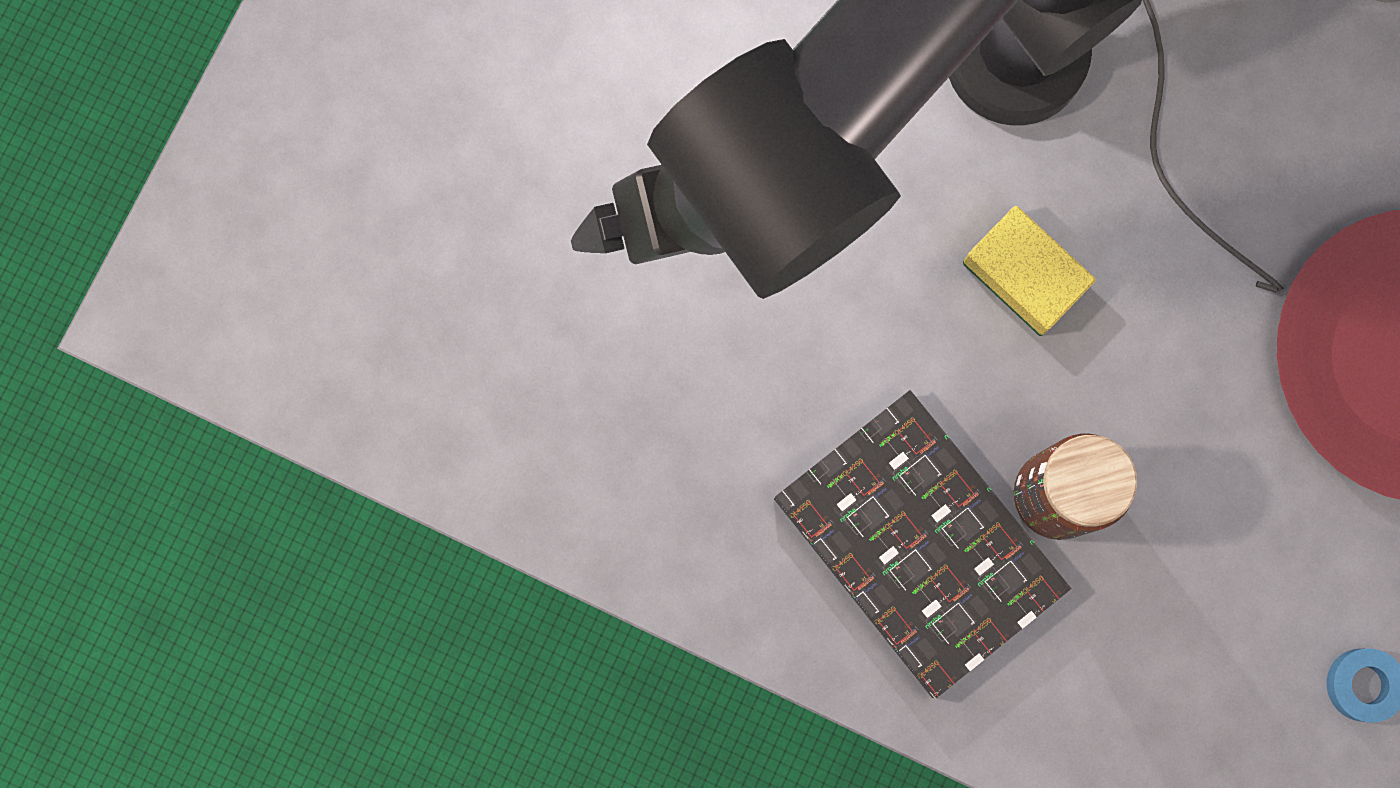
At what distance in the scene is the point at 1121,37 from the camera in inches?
66.21

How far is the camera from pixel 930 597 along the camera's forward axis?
158.4 cm

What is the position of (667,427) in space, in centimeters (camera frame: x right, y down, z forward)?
(-2.8, 2.9, 163.1)

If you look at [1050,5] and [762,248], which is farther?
[1050,5]

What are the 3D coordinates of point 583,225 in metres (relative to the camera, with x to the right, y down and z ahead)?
(-0.077, -0.111, 1.233)

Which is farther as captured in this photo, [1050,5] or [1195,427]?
[1195,427]

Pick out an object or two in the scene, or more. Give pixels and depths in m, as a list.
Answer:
- book (922, 544): 1.590 m

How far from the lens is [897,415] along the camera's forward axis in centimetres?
160.5

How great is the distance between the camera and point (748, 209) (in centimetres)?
98.2

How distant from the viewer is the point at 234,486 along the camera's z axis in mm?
2530

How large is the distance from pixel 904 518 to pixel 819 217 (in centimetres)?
66.2

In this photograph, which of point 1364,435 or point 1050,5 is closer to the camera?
point 1050,5

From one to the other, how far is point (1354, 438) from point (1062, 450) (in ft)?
1.02

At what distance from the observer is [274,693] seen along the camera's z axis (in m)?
2.49

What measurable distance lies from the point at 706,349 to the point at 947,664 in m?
0.34

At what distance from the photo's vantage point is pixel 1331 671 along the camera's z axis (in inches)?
62.89

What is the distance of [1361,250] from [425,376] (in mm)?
828

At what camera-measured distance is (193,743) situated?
2.48 m
